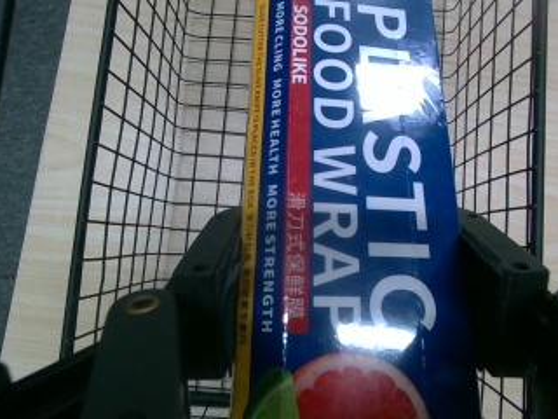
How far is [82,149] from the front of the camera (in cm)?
21.1

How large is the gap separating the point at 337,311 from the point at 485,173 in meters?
0.162

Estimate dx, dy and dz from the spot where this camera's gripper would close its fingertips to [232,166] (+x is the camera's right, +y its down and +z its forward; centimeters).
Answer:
(-4.2, -3.0, 9.0)

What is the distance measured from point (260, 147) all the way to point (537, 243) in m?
0.096

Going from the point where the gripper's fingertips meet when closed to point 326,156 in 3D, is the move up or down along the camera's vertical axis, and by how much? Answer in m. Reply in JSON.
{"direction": "up", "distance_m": 0.020}

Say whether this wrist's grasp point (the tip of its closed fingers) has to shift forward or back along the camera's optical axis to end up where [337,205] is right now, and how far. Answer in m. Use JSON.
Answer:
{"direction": "back", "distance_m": 0.027}

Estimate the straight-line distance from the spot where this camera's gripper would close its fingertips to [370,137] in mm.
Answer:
34

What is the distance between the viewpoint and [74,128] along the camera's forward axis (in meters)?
0.211

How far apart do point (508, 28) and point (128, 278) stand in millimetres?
249

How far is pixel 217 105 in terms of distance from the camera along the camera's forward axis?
205 millimetres

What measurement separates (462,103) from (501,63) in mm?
33

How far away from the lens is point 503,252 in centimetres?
7.4

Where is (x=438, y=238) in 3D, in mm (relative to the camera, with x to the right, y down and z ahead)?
(36, 7, 83)

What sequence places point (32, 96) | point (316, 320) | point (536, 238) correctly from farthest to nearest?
1. point (32, 96)
2. point (536, 238)
3. point (316, 320)

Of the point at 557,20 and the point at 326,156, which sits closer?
the point at 326,156

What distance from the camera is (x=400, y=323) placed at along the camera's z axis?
0.250 feet

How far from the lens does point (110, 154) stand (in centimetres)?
20.7

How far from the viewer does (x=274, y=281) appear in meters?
0.080

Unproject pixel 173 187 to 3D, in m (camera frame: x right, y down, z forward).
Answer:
(-0.055, -0.011, 0.203)

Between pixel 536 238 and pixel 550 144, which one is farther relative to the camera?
pixel 550 144

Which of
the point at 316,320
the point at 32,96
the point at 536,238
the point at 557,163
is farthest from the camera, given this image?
the point at 32,96

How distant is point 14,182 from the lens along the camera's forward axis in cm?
85.9

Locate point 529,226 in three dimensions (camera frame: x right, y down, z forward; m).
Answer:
(0.084, 0.006, 0.120)

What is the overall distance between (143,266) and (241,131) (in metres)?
0.085

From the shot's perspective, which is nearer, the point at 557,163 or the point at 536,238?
the point at 536,238

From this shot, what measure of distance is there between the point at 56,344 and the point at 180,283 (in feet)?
0.568

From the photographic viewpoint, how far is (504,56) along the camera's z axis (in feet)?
0.665
